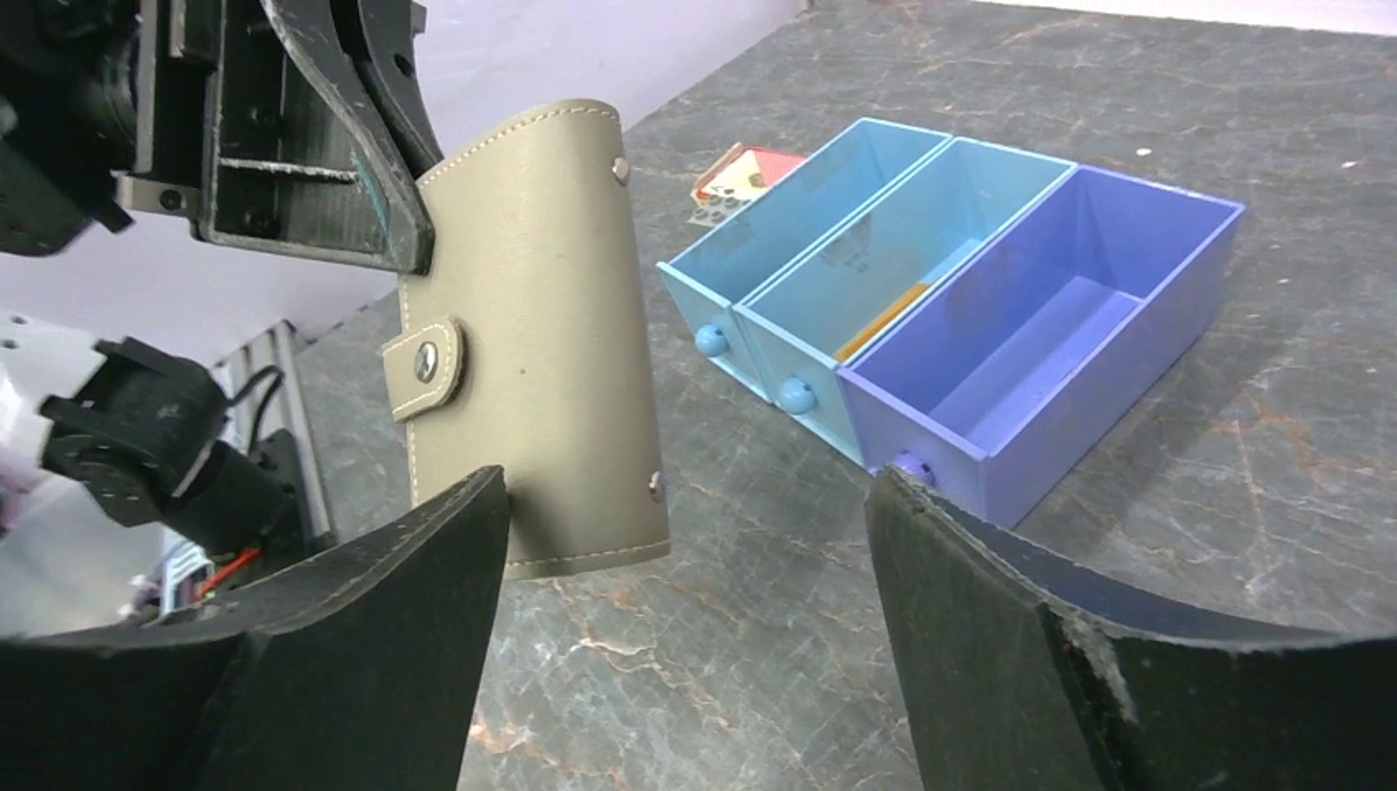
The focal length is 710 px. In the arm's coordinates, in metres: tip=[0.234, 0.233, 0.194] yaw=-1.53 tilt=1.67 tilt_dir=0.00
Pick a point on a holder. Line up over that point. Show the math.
Holder: pixel (526, 330)
Where the gripper would land: (855, 761)
Error right in the image ≈ -0.028 m
Error up in the image ≈ 0.028 m
Image right, in the arm's axes = (cos(yaw), sin(yaw)) = (cos(-1.53), sin(-1.53)) = (0.041, -0.999)
Image up, in the arm's axes = (-sin(yaw), cos(yaw)) = (0.999, 0.041)
Move = error right × image right + error up × image up = -0.028 × (0.041, -0.999) + 0.028 × (0.999, 0.041) = (0.027, 0.029) m
Goal = tip + move = (0.234, 0.233) + (0.027, 0.029) = (0.261, 0.262) m
Length of the move = √(0.027² + 0.029²) = 0.040 m
Lined up already (within 0.02 m)? 0.040 ≥ 0.02, so no
